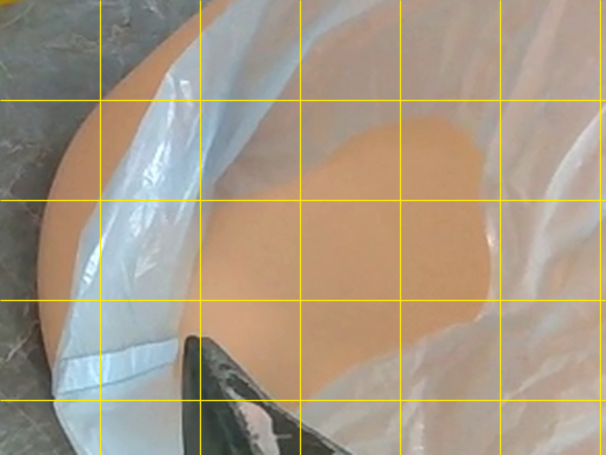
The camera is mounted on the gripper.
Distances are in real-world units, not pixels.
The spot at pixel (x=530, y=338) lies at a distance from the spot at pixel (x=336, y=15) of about 7.4 centimetres.
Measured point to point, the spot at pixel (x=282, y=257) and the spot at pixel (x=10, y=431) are 12.7 centimetres apart.
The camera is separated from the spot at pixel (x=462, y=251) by 19.0 centimetres.
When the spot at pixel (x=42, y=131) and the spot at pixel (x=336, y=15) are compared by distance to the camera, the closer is the spot at pixel (x=336, y=15).
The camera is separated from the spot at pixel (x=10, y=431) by 27.4 centimetres.
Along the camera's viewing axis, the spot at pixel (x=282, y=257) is 20.4 centimetres out.
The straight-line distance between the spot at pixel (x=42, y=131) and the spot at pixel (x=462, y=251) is 18.9 centimetres.
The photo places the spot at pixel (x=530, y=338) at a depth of 18.8 centimetres.
